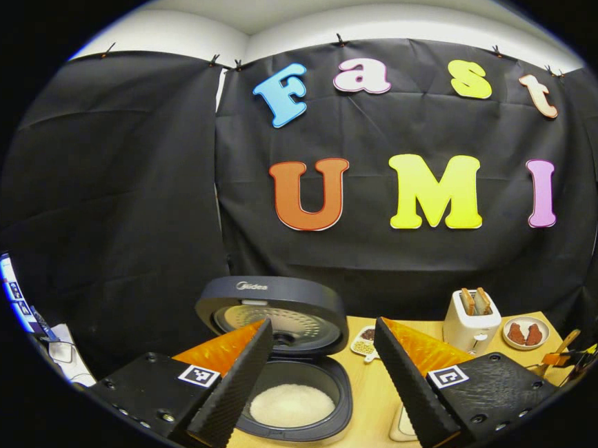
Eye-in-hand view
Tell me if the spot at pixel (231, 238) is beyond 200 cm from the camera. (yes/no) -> no
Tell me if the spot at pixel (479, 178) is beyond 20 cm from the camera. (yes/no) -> yes
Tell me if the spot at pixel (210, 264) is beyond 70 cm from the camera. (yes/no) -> yes
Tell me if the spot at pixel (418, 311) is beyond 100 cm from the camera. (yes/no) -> no
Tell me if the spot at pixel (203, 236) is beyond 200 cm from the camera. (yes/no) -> no
